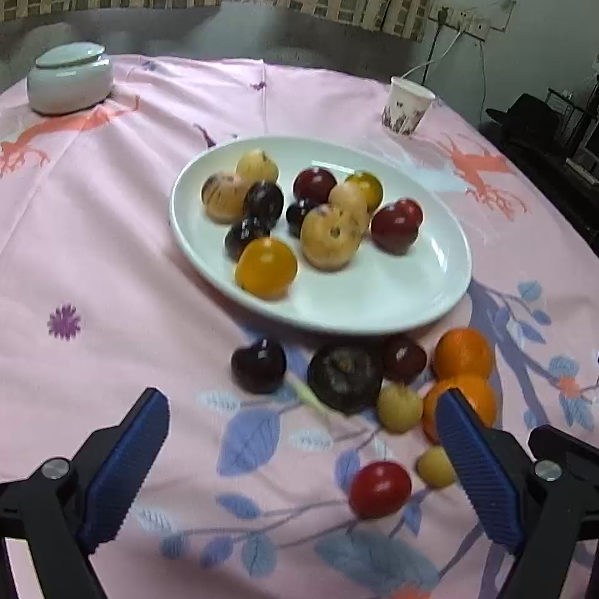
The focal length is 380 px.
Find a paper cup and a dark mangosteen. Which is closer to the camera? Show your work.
Paper cup: pixel (407, 106), depth: about 50.2 cm
Dark mangosteen: pixel (343, 376), depth: about 21.6 cm
Depths: 21.6 < 50.2
Answer: dark mangosteen
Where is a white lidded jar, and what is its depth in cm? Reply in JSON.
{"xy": [70, 78], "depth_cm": 39.6}
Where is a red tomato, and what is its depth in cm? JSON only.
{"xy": [380, 488], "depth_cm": 16.7}
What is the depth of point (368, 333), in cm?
22.5
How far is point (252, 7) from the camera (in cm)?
92.7
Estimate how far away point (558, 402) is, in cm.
25.0
